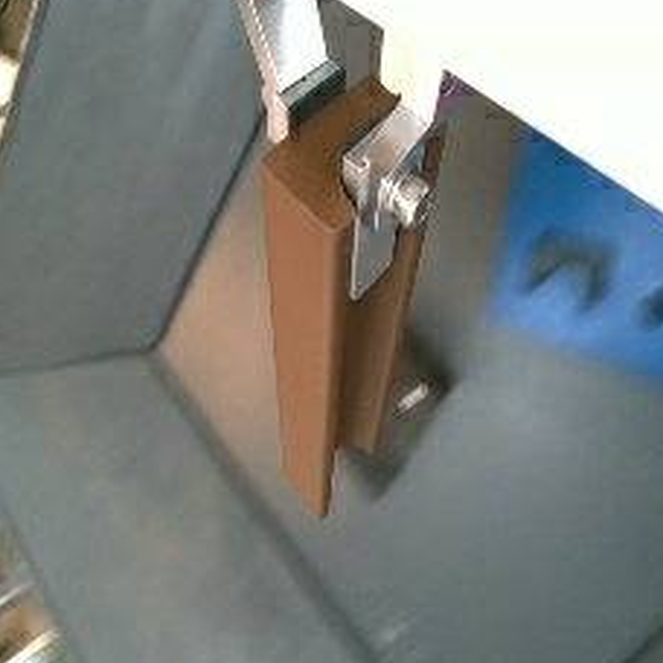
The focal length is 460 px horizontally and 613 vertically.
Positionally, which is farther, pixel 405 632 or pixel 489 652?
pixel 405 632

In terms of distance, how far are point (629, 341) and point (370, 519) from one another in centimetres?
25.5

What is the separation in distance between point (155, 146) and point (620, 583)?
0.52 meters

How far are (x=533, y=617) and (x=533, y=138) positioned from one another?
30.1 centimetres

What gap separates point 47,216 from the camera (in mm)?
471

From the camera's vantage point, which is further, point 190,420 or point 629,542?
point 190,420

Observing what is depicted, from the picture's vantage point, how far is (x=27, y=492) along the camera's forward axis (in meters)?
0.48

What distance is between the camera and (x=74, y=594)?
1.468 ft

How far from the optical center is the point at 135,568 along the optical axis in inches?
18.24

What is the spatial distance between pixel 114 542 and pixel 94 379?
0.15 meters

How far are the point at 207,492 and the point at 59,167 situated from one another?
0.994 feet

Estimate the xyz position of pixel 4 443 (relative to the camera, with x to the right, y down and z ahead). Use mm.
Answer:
(-371, 95, 496)

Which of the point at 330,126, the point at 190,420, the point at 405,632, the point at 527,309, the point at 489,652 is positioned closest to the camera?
the point at 330,126

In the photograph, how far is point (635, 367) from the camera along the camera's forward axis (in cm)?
31.7

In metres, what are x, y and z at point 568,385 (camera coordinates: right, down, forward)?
(0.195, 0.033, 0.379)

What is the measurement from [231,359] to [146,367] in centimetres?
12.1

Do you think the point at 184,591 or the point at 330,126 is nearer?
the point at 330,126

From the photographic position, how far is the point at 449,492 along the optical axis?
42.3cm

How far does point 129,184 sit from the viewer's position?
1.559 feet

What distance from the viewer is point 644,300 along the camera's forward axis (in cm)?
31.4

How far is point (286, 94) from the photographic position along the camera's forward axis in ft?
0.40

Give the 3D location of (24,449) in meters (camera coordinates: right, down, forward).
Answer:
(-0.347, 0.100, 0.496)

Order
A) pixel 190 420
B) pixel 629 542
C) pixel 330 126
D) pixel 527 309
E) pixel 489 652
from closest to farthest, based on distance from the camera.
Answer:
1. pixel 330 126
2. pixel 527 309
3. pixel 629 542
4. pixel 489 652
5. pixel 190 420
